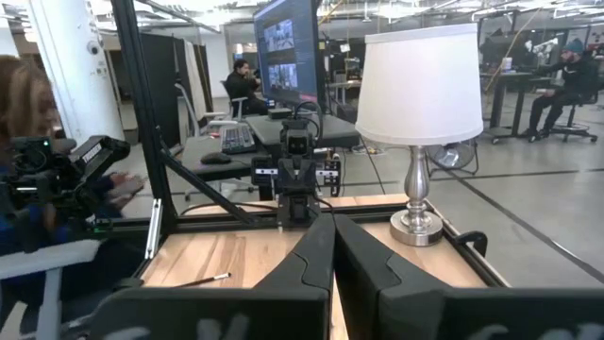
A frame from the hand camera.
Query: How far does the camera sit from the point at x=456, y=206?
Result: I'd estimate 2.71 m.
Query: Verify: the point at x=102, y=115 has smaller depth from the camera than the point at x=144, y=73.
Result: No
Query: Guess how far the point at x=155, y=244 is from the lens.
Result: The camera is 0.75 m from the point at x=155, y=244.
